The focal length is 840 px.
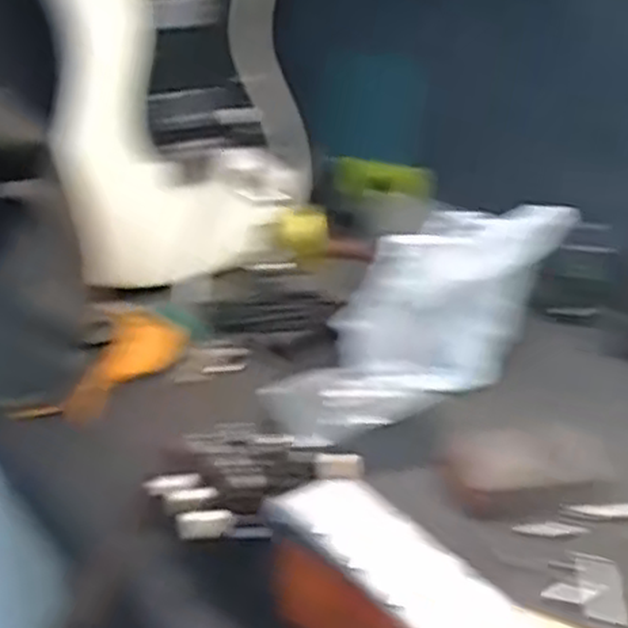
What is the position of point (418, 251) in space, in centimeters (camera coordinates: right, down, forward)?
(8.6, -5.2, 70.4)

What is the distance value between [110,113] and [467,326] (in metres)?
0.405

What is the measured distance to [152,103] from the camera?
869mm

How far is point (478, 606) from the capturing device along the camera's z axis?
0.442 m

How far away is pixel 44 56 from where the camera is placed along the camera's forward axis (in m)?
0.850

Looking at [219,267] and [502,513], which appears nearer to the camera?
[502,513]

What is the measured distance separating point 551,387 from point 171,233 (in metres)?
0.425

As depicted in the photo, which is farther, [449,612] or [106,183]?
[106,183]

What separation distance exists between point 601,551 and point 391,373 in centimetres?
22.6

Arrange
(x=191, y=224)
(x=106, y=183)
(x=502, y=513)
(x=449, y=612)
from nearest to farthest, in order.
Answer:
(x=449, y=612) < (x=502, y=513) < (x=106, y=183) < (x=191, y=224)

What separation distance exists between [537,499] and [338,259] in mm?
425

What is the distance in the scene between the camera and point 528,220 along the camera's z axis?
0.753m

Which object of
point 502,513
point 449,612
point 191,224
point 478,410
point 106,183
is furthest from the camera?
point 191,224

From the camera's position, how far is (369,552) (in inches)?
19.08

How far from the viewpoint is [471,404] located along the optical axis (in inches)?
29.30

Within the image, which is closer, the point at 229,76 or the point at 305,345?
the point at 305,345

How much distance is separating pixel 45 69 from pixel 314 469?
52.5 cm

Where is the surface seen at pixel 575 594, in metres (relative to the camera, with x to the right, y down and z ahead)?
(0.166, 0.178, 0.548)

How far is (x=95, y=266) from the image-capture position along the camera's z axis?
33.21 inches

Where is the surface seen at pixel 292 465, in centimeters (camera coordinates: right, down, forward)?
(-1.5, 10.5, 58.7)

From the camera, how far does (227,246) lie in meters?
0.981

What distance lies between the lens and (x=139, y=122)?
0.860 meters

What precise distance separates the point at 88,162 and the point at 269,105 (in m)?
0.260
